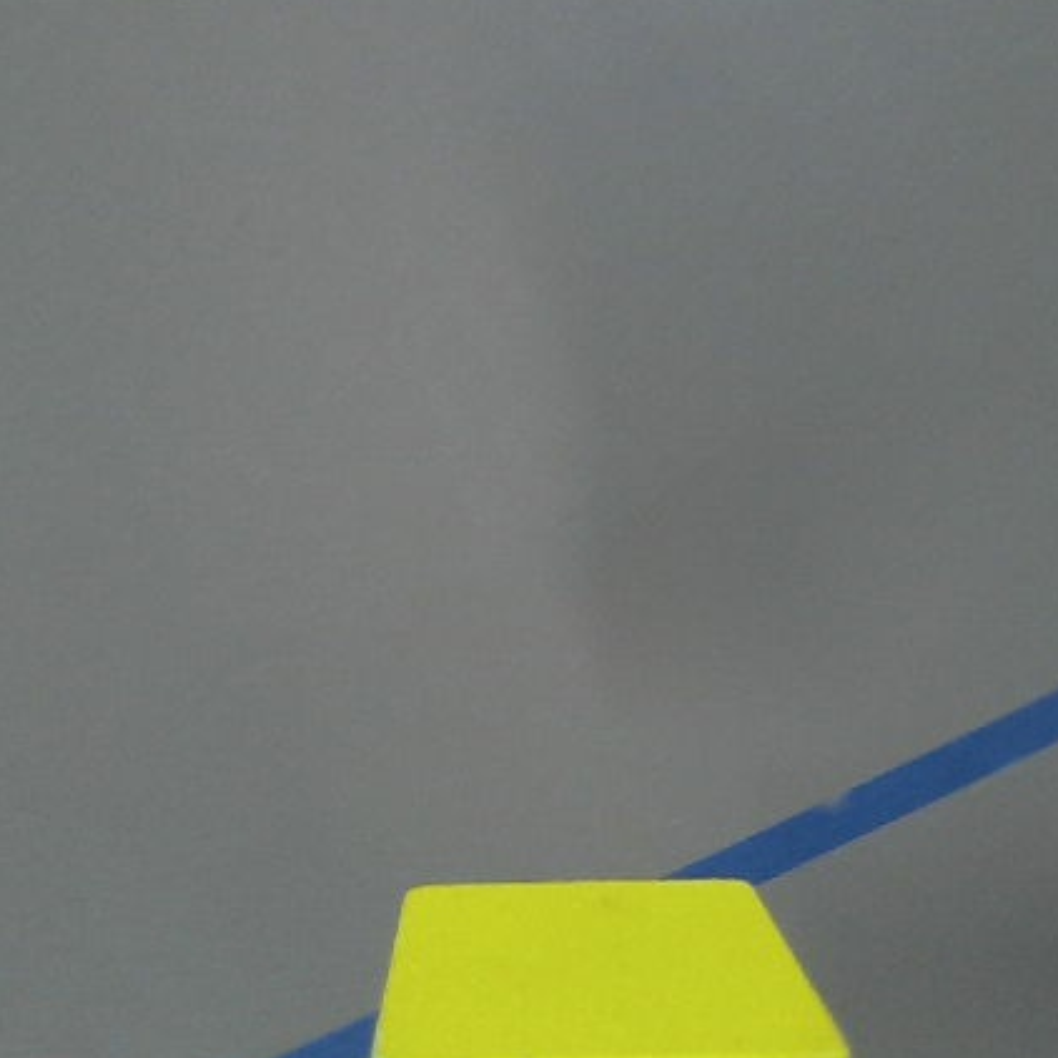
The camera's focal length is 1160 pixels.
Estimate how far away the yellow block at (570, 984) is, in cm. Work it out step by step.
Real size ≈ 4.5 cm
Edge pixels: (389, 984), (808, 984)
Size in pixels = 808 − 389 = 419 px
Depth = focal length × real size ÷ size in pixels = 1160 × 4.5 ÷ 419 = 12.5 cm
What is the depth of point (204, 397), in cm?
25.7
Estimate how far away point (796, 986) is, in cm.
12.4
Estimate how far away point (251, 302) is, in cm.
25.8
